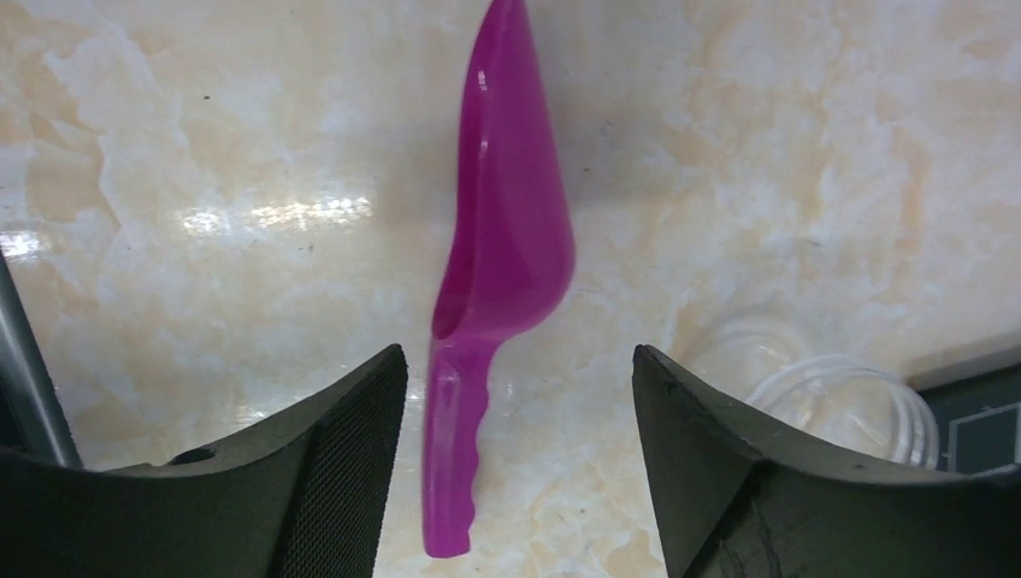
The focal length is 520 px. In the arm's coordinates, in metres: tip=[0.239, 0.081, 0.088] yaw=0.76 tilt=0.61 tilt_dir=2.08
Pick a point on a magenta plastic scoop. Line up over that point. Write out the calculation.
Magenta plastic scoop: pixel (512, 253)
Spot straight below the gripper: (505, 325)
Error right in the image ≈ 0.003 m
Error up in the image ≈ 0.025 m
Image right, in the arm's axes = (cos(yaw), sin(yaw)) = (cos(0.76), sin(0.76)) = (0.725, 0.689)
Image up, in the arm's axes = (-sin(yaw), cos(yaw)) = (-0.689, 0.725)
Move = error right × image right + error up × image up = 0.003 × (0.725, 0.689) + 0.025 × (-0.689, 0.725) = (-0.015, 0.020) m
Goal = tip + move = (0.239, 0.081) + (-0.015, 0.020) = (0.224, 0.101) m
Length of the move = √((-0.015)² + 0.020²) = 0.025 m
Already lined up (within 0.02 m)? 0.025 ≥ 0.02, so no
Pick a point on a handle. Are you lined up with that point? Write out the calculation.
Handle: pixel (459, 364)
Spot straight below the gripper: (505, 325)
Error right in the image ≈ -0.014 m
Error up in the image ≈ -0.018 m
Image right, in the arm's axes = (cos(yaw), sin(yaw)) = (cos(0.76), sin(0.76)) = (0.725, 0.689)
Image up, in the arm's axes = (-sin(yaw), cos(yaw)) = (-0.689, 0.725)
Move = error right × image right + error up × image up = -0.014 × (0.725, 0.689) + (-0.018) × (-0.689, 0.725) = (0.002, -0.023) m
Goal = tip + move = (0.239, 0.081) + (0.002, -0.023) = (0.241, 0.058) m
Length of the move = √(0.002² + (-0.023)²) = 0.023 m
Lined up (within 0.02 m)? 0.023 ≥ 0.02, so no
